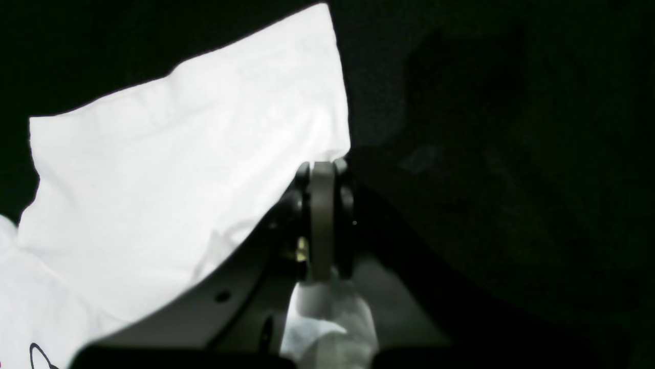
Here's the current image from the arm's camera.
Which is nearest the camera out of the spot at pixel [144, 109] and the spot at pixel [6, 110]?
The spot at pixel [144, 109]
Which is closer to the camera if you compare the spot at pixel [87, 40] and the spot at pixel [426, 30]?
The spot at pixel [426, 30]
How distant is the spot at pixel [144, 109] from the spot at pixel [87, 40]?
5.6 centimeters
